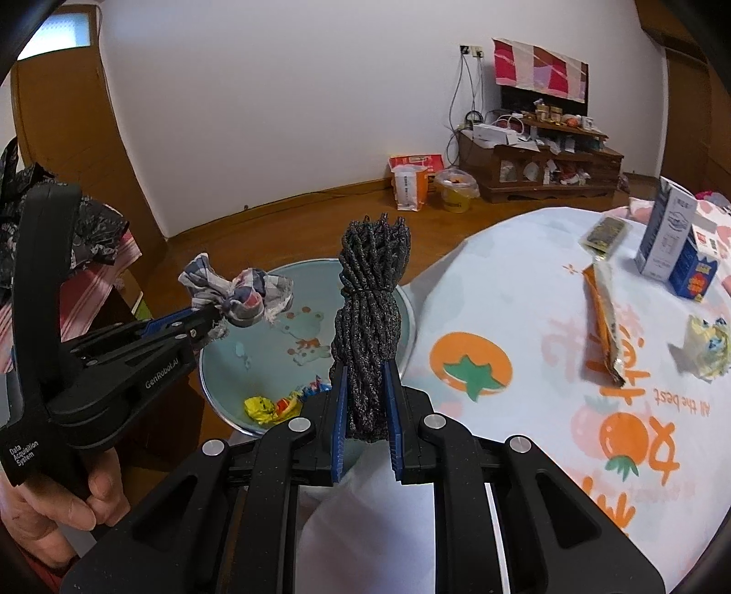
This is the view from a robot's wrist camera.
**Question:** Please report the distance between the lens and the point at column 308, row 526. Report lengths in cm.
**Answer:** Roughly 17.3 centimeters from the viewpoint.

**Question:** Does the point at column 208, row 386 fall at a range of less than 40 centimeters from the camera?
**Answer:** yep

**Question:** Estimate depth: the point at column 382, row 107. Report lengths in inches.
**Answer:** About 61.0 inches.

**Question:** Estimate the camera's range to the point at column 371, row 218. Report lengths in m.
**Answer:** Looks like 1.659 meters.

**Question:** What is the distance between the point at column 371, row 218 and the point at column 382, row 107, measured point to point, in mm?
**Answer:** Just about 788 millimeters.

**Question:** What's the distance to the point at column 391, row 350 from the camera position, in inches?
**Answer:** 5.0 inches, roughly.

